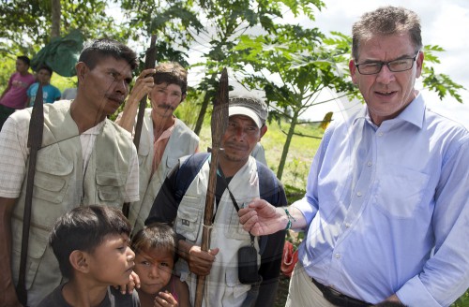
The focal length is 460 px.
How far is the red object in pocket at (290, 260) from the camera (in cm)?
191.4
